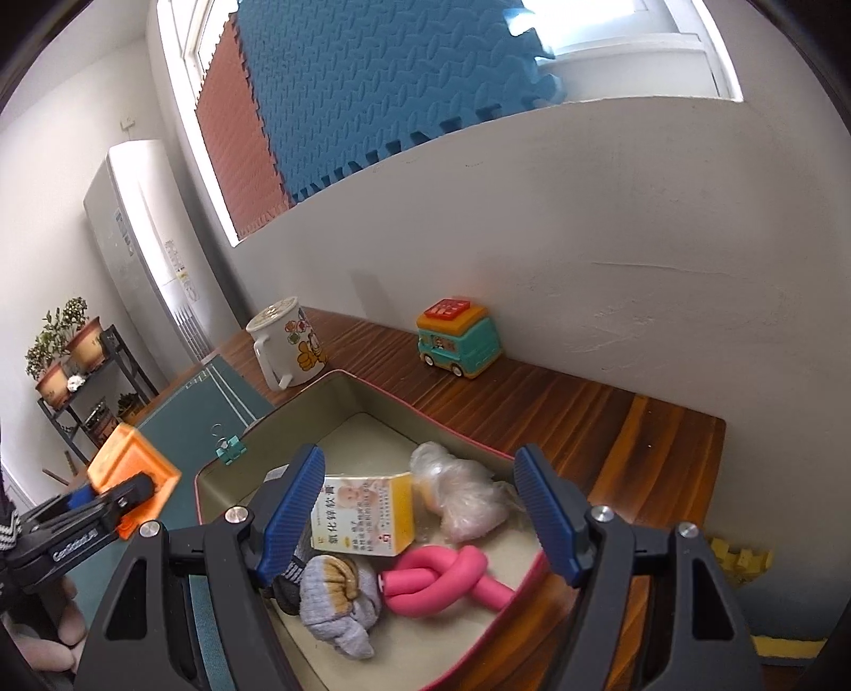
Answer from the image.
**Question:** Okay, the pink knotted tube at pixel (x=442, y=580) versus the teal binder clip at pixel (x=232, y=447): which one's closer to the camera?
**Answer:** the pink knotted tube

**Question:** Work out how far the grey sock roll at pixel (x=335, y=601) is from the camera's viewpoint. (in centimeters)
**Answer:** 13.6 cm

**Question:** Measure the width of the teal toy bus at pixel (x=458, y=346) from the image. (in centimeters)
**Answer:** 8.6 cm

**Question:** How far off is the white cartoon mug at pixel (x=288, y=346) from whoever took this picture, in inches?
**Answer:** 15.7 in

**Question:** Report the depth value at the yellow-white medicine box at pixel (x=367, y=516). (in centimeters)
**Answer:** 15.6 cm

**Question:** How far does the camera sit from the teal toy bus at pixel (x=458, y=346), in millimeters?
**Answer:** 304 mm

